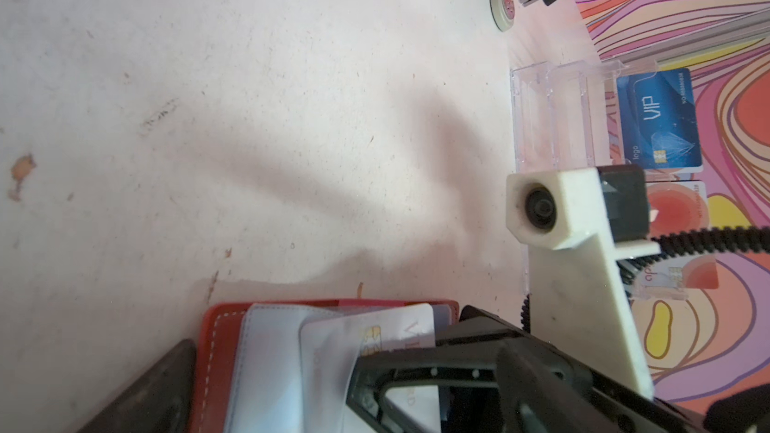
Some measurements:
How far ahead along the tool axis is the blue credit card from the TCP, in centimetres?
21.8

For alignment with the blue credit card, how should the TCP move across and up or down in its own frame, in centimetres? Positive means right and down.
[28.7, -2.2]

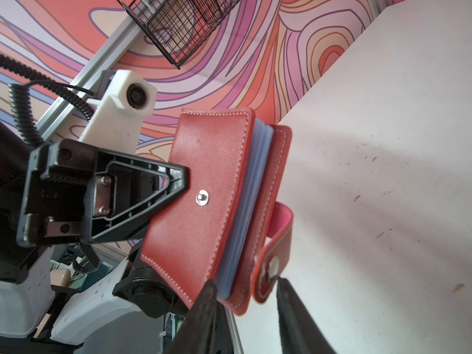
How far ahead along the tool axis is the card holder located at 185,241 from the TCP, in centimetres?
2.7

For alignment with the card holder located at 185,241, how should the TCP move across and up or down in its own frame, in centimetres? Positive means right and down.
[-3.3, -0.3]

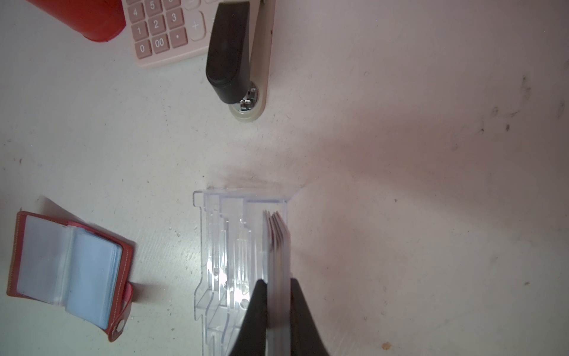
How far ahead along the tool axis is the red pen cup from the TCP, in centimetres?
20.3

For alignment with the red pen cup, how should the TCP move across and up or down in its own frame, in centimetres? Positive means right and down.
[-18.6, -13.5]

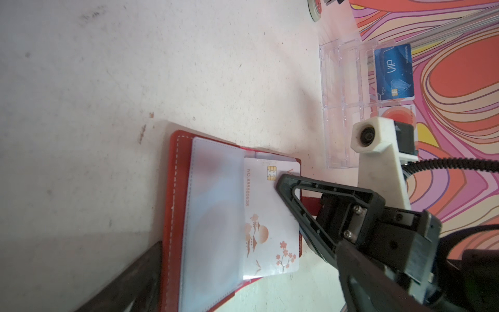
How far ahead along the tool axis is the pale credit card located at 271,226 from the TCP, in centimetres?
4.2

For alignment with the blue credit card located at 392,59, how should the TCP move across and up or down in its own frame, in centimetres? Use signs: + is right and down.
[24.3, -9.0]

